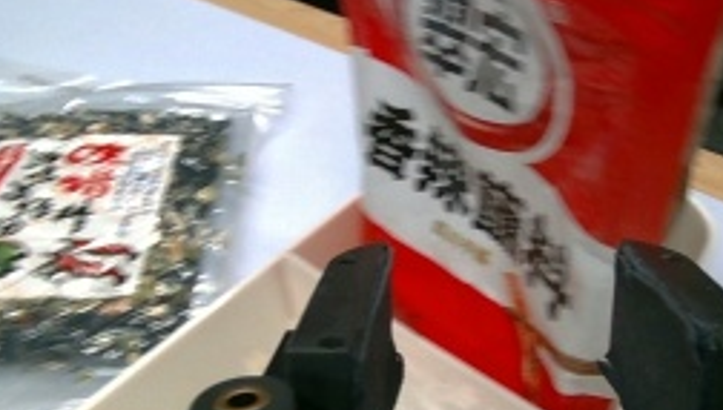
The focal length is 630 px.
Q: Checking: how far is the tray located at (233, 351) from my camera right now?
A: 247 millimeters
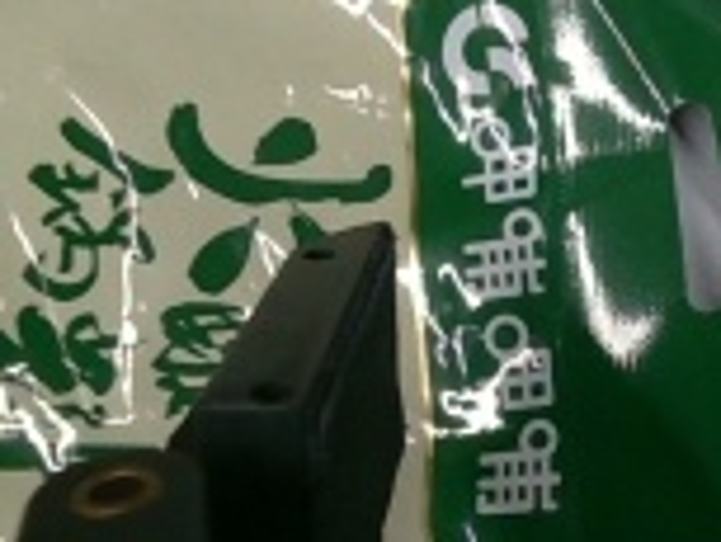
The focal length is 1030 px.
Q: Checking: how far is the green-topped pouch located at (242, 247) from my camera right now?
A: 133 millimeters
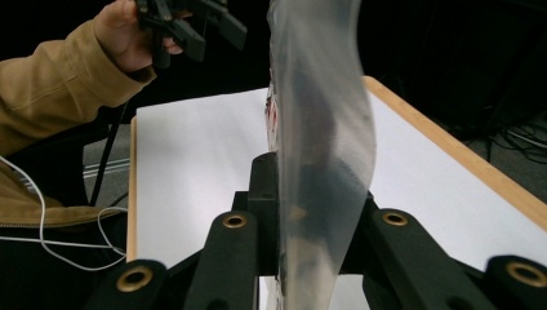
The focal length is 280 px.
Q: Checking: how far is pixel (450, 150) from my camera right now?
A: 503 millimeters
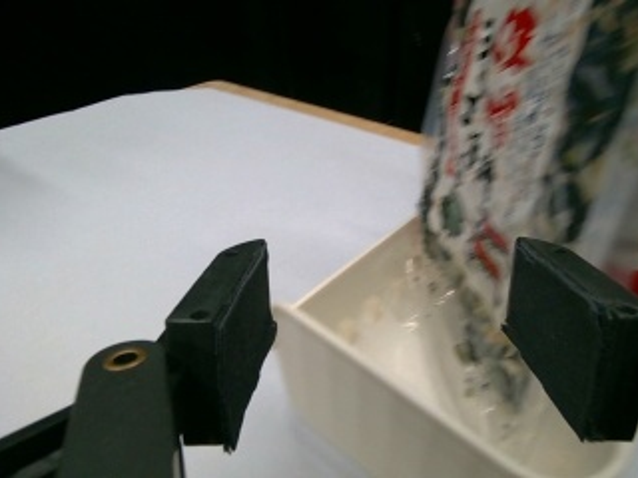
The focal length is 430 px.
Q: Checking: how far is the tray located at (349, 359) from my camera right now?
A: 159 millimeters
